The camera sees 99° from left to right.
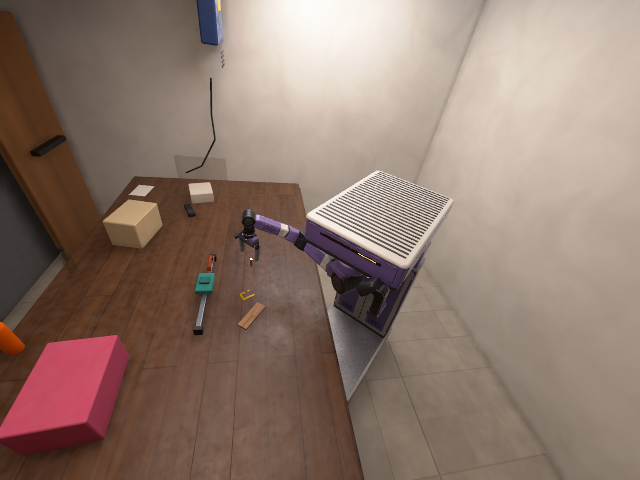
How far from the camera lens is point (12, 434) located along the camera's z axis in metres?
0.878

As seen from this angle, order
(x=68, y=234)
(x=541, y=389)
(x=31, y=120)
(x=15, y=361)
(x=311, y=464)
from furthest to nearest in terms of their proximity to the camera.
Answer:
(x=68, y=234)
(x=31, y=120)
(x=541, y=389)
(x=15, y=361)
(x=311, y=464)

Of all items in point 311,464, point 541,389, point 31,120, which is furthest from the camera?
point 31,120

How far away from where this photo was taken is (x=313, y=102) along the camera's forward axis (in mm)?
2661

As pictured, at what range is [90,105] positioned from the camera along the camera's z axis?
2.385 meters

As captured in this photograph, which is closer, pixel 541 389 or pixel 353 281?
pixel 353 281

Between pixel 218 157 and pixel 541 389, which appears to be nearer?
pixel 541 389

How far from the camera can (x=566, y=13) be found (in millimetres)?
1748

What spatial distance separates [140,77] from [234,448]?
2787 millimetres

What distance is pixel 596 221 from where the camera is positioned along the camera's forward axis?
5.217 feet

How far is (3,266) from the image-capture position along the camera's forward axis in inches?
81.91

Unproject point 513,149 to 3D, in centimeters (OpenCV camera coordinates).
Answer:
(149.5, -69.9, 211.5)

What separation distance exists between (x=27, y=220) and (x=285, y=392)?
2661 millimetres

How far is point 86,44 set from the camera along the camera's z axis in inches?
83.97

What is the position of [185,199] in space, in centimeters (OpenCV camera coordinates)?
(-116.2, -35.0, 236.5)

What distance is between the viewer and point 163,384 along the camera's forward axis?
1.213 metres

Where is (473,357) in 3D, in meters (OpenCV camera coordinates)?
(1.331, 1.019, 2.374)

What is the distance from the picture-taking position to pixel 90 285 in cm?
156.2

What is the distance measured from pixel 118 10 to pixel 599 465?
435.5 centimetres

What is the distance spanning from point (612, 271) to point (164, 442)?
2.348 metres

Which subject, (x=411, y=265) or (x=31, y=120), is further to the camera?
(x=31, y=120)

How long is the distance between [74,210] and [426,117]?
3640mm

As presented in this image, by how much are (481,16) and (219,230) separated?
2.930 m
